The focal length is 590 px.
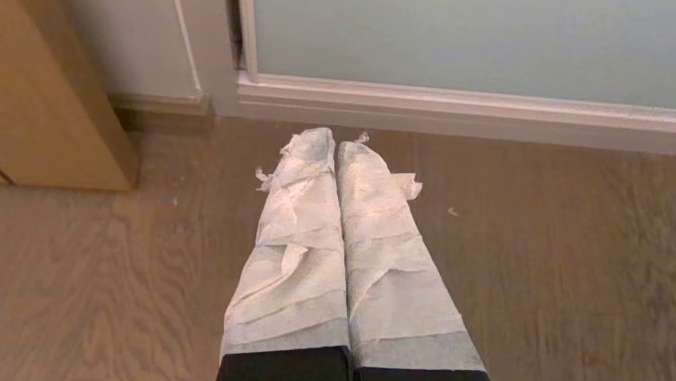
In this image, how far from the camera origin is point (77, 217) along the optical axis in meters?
0.725

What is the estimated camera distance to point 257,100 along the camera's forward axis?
30.04 inches

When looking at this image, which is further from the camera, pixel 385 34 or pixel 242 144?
pixel 242 144

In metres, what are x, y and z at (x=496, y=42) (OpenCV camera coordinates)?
(0.171, -0.164, 0.665)

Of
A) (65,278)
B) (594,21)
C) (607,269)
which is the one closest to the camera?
(594,21)

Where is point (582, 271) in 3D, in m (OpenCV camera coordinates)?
(0.300, 0.100, 0.770)

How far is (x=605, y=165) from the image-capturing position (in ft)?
2.717

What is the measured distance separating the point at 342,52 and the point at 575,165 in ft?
1.187

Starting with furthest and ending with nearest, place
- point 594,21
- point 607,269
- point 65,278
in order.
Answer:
point 607,269 > point 65,278 > point 594,21

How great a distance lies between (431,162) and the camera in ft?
2.639

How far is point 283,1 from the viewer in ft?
1.987

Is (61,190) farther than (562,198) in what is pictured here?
No

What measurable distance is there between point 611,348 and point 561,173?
226 millimetres

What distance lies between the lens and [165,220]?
735 mm

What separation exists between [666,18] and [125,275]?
657 mm

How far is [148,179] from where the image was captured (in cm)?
75.4

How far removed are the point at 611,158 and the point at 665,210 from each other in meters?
0.092

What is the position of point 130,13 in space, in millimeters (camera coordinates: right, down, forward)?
(-214, -183, 581)

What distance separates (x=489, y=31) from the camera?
648 mm

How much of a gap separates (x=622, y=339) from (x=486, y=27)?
408 millimetres

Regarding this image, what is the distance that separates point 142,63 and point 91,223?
0.719 feet

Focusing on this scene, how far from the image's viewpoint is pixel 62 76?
0.484 metres

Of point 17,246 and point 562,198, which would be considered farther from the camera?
point 562,198
